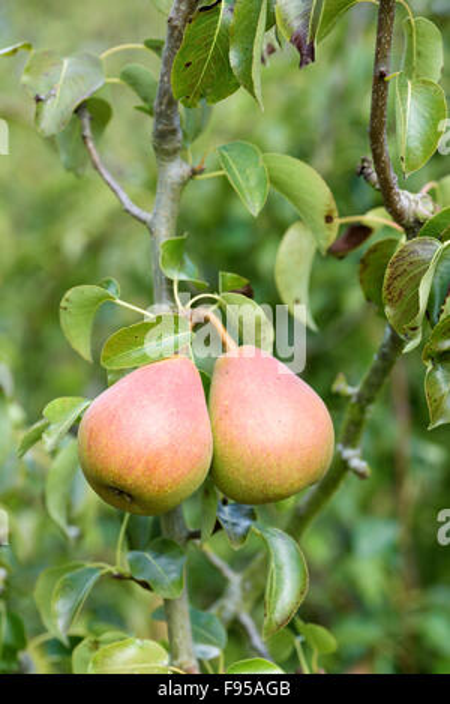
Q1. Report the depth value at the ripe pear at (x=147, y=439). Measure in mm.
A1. ~627mm

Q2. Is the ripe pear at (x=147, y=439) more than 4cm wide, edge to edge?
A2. Yes

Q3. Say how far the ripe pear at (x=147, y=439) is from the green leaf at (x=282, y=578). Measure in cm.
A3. ~12.4cm

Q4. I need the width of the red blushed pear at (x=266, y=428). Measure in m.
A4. ~0.061m

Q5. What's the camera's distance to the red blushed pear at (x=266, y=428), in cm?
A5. ~64.2cm

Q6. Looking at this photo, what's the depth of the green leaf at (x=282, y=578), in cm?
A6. ~68.8cm

